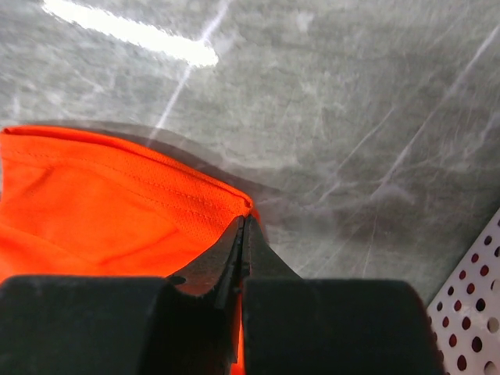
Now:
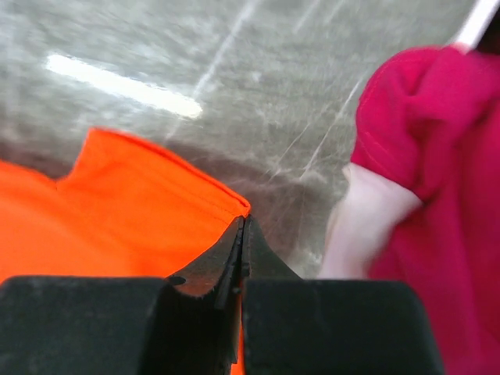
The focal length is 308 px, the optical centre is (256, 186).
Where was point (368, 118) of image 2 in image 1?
moved
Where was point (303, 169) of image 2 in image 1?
[378, 182]
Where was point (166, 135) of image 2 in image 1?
[151, 130]
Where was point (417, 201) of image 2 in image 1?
out of view
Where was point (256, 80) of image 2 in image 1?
[303, 28]
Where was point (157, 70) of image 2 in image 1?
[127, 15]
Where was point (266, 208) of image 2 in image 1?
[313, 240]
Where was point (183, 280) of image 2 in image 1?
on the gripper
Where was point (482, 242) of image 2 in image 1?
out of view
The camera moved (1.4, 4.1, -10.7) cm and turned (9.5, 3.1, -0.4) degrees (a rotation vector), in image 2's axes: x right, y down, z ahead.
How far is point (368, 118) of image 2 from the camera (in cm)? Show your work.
In image 1: it moved, so can't triangulate
Depth by eye ≈ 16.3 cm
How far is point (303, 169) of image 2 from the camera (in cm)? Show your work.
In image 1: (378, 182)
Lens distortion: small
With the camera's turn undone = (378, 182) rotated by (-9.5, -3.1, 0.4) degrees = (360, 234)
Parallax in y = 234 − 169 = 65 px
Pixels from centre = 234 − 186 = 48 px
Depth = (focal length × move down − pixels from centre × move ahead) / parallax = (308 × 4.1 − 48 × (-10.7)) / 65 = (1262.8 − (-513.6)) / 65 = 1776.4 / 65 = 27.3 cm
